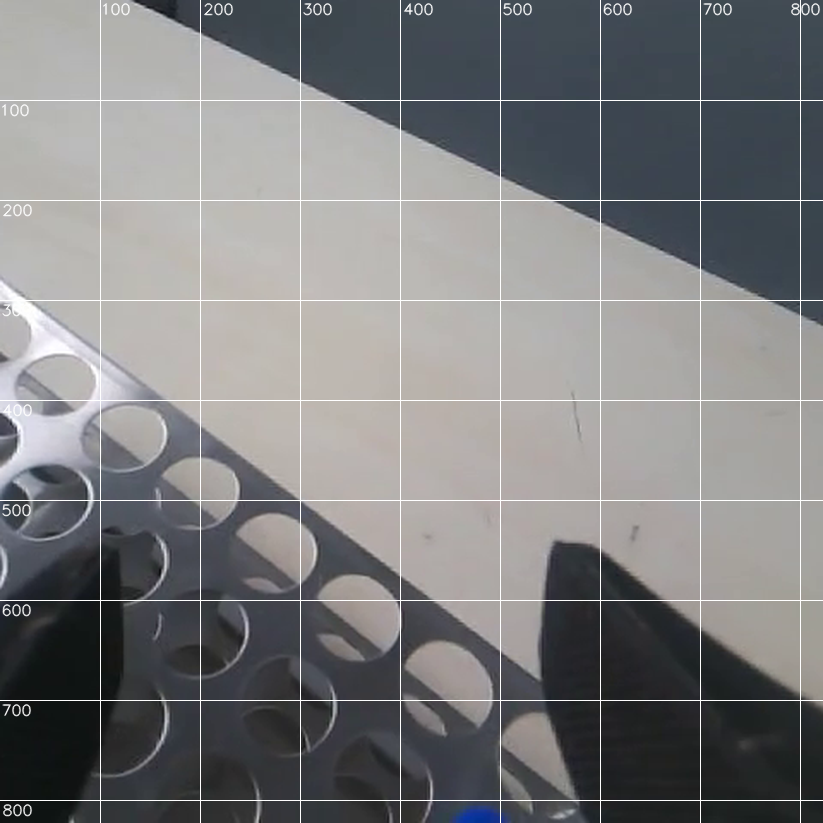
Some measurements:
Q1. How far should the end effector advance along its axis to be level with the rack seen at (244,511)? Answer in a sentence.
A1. For the fingertips to be even with the rack seen at (244,511), the arm must advance 9.3 centimeters.

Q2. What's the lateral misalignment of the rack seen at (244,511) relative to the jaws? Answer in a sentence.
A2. The off-center distance of the rack seen at (244,511) from the gripper centerline is 2.4 centimeters left.

